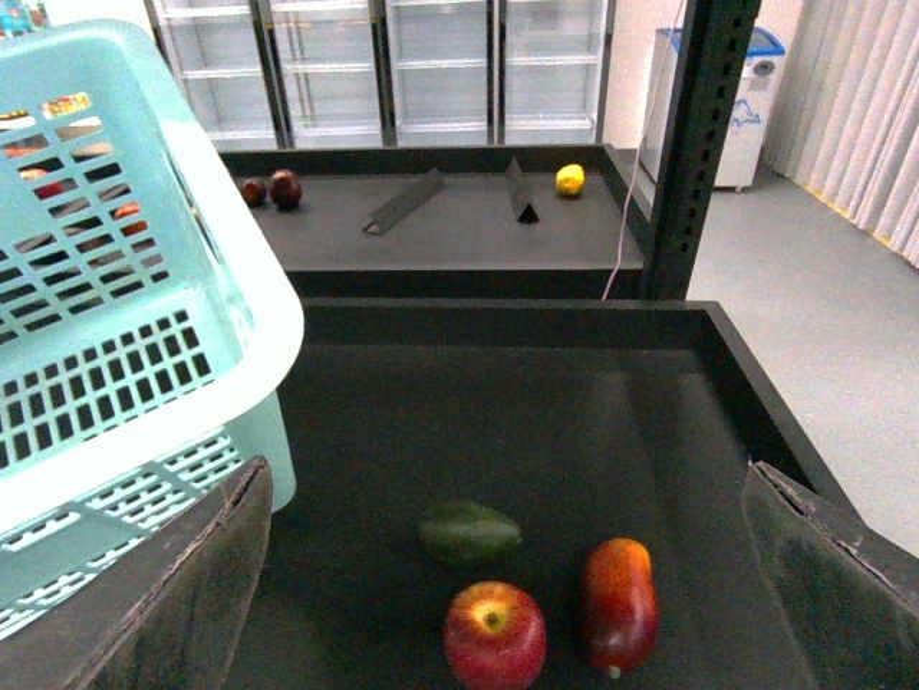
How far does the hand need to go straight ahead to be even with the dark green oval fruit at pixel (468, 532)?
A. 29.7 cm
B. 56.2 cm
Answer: A. 29.7 cm
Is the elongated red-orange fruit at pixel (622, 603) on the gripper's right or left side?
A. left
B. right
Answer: B. right
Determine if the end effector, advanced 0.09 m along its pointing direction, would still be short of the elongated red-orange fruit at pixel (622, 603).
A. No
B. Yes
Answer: B. Yes
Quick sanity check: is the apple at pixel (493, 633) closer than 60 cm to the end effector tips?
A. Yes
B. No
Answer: A. Yes
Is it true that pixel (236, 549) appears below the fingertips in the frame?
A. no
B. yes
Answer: B. yes
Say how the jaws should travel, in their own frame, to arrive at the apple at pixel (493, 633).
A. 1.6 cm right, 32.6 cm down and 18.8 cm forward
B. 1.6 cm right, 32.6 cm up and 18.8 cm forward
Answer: A. 1.6 cm right, 32.6 cm down and 18.8 cm forward
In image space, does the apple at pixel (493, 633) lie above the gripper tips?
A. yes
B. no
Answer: B. no
